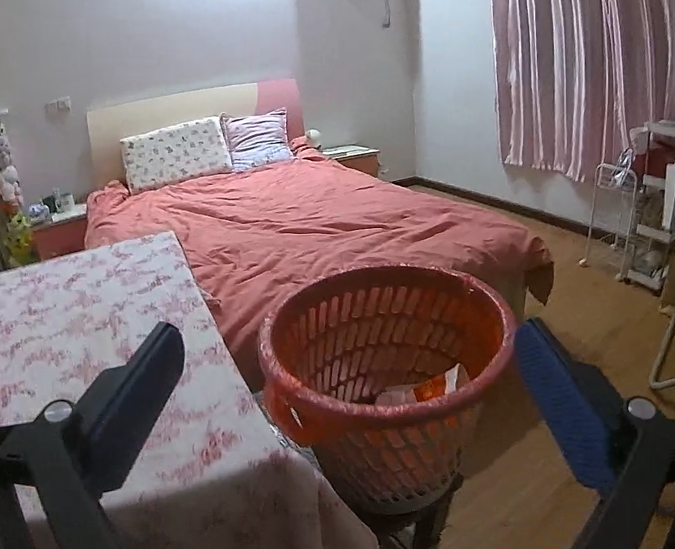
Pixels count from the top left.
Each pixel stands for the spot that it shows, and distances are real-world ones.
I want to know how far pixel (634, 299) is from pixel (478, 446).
116.1 centimetres
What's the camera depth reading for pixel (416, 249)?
114.8 centimetres
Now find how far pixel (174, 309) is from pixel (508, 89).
264.9 centimetres
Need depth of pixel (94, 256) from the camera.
64.0 centimetres
